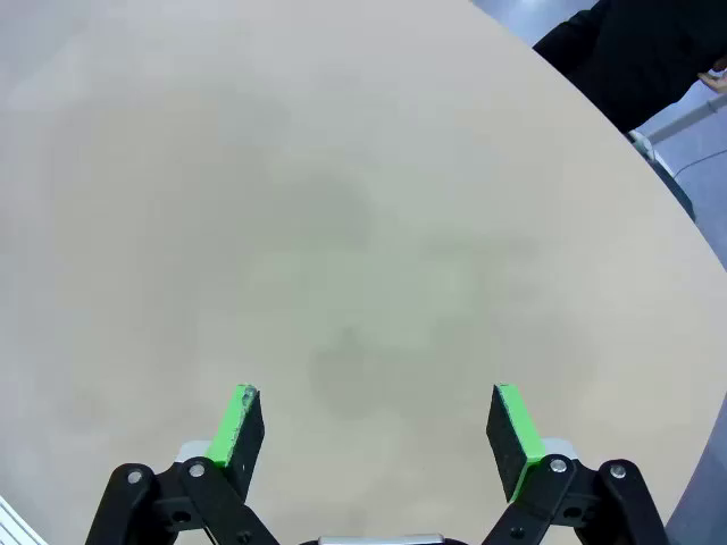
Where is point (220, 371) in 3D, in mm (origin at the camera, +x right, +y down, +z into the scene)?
(-91, 57, 244)

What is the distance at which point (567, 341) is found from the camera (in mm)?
289

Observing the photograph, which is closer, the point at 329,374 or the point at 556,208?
the point at 329,374

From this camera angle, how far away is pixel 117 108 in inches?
9.82

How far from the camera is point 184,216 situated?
25.1 centimetres

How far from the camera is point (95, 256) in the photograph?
237 millimetres

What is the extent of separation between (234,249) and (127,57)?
0.19m

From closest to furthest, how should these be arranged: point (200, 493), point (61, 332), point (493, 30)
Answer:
point (200, 493)
point (61, 332)
point (493, 30)

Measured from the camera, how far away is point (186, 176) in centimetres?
25.4

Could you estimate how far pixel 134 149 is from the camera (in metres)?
0.25

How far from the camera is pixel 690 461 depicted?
306 mm

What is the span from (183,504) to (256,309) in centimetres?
17.4

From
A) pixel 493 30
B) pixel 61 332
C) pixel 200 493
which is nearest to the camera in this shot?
pixel 200 493

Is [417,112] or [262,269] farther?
[417,112]

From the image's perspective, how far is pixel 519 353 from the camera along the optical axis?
28.1 centimetres

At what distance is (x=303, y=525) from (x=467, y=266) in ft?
0.69

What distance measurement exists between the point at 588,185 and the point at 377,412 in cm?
25.4

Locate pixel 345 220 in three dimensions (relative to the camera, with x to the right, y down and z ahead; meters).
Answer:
(-0.013, -0.040, 0.269)

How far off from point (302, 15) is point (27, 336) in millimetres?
324

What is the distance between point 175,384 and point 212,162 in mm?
148

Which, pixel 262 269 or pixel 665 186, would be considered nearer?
pixel 262 269

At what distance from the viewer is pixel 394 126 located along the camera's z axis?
28.4cm

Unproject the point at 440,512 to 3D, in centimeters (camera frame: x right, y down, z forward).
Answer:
(5.3, 16.5, 25.7)
